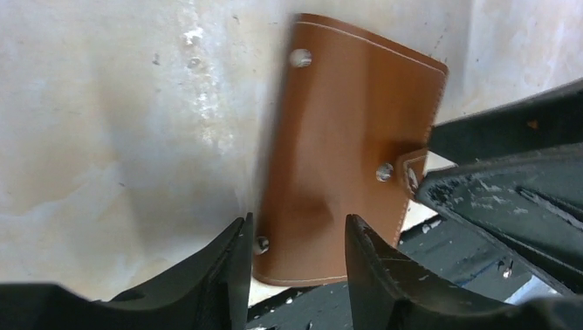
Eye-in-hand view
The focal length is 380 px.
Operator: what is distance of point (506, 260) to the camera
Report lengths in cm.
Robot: Somewhere near 29.8 cm.
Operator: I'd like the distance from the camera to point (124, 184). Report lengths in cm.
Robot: 12.3 cm.
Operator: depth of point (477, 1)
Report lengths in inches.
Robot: Maybe 7.8 in.
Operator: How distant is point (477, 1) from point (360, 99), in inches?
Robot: Straight line: 4.3 in.
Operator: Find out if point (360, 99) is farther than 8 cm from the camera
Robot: Yep.
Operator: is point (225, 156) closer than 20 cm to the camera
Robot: Yep.
